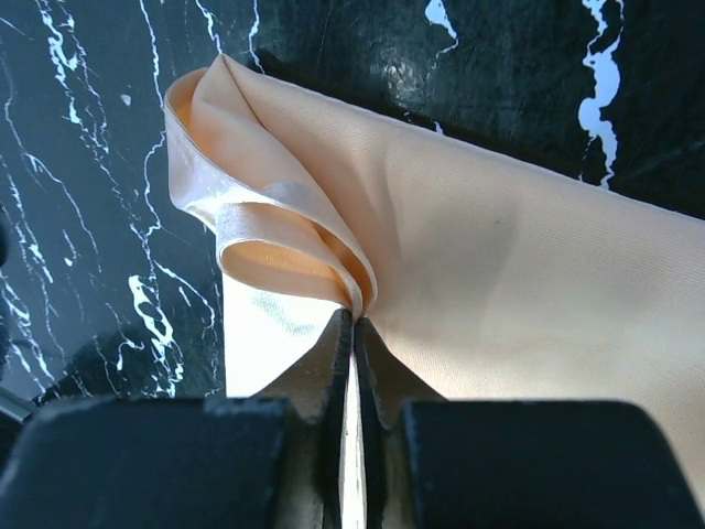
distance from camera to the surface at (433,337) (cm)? roughly 14.2 centimeters
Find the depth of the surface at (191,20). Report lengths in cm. roughly 13.4 centimeters
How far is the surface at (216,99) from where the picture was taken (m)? roughly 0.132 meters
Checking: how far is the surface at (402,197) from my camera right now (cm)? roughly 12.5 centimeters
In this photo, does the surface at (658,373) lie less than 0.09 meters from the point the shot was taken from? no
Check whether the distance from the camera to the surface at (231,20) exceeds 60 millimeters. yes
